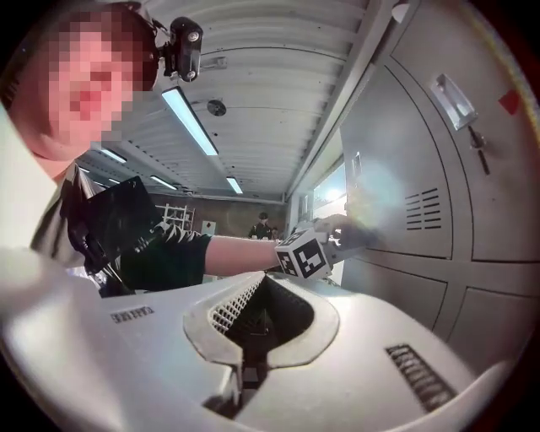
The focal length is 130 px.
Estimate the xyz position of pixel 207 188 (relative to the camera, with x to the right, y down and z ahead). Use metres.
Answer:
(-2.213, -0.867, 4.278)

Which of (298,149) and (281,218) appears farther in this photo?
(281,218)

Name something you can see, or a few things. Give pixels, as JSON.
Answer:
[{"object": "locker doors", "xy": [405, 169]}]

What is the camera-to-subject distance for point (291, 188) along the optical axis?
338.9 cm

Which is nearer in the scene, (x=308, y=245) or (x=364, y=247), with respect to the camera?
(x=308, y=245)

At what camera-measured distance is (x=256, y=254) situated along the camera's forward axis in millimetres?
300

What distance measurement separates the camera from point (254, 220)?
13.705ft

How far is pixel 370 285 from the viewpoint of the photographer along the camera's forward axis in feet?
0.72

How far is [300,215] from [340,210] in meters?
1.80

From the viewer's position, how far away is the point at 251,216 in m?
4.21

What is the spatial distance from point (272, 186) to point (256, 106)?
2.55 m

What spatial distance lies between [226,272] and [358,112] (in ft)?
1.97

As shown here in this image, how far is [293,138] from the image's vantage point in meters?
1.84

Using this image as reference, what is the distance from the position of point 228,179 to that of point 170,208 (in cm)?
325.4

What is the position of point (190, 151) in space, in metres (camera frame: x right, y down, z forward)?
(-1.634, -1.275, 2.262)

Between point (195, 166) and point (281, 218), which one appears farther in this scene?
point (281, 218)

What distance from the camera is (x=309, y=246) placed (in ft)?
0.66

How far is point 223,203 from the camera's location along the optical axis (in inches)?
169.98
